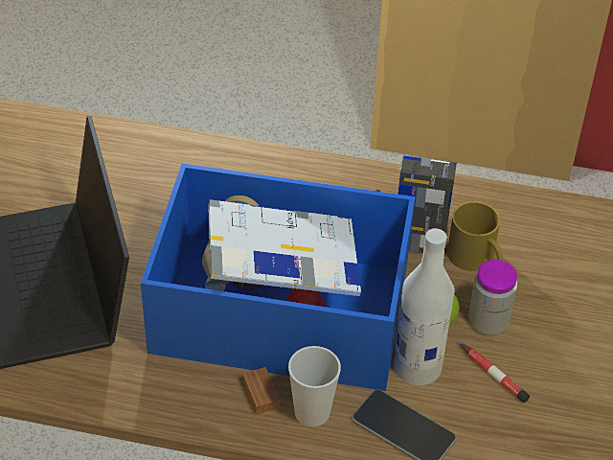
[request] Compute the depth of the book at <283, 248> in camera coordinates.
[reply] 209 centimeters
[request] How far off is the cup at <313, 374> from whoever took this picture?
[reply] 205 centimeters
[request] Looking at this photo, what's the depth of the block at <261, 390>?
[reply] 207 centimeters
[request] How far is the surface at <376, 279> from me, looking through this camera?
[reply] 225 centimeters
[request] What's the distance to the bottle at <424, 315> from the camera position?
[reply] 199 centimeters
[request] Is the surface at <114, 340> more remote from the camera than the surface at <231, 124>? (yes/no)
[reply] no
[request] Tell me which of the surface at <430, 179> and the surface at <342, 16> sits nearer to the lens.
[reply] the surface at <430, 179>
